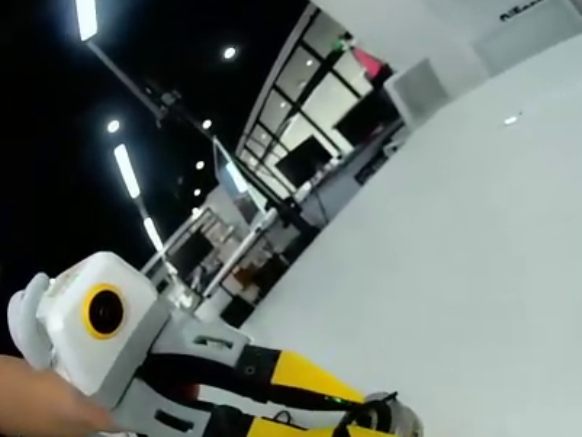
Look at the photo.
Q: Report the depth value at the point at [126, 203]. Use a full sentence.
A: From the lens, the point at [126, 203] is about 3824 mm away.
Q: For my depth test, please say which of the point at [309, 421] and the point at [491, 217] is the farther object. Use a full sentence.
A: Of the point at [309, 421] and the point at [491, 217], the one with the larger depth is the point at [491, 217].
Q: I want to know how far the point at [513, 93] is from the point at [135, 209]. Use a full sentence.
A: The real-world distance between the point at [513, 93] and the point at [135, 209] is approximately 4498 mm.
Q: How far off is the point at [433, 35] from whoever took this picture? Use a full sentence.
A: In camera coordinates, the point at [433, 35] has a depth of 1782 mm.
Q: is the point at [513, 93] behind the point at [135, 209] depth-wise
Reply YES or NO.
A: NO
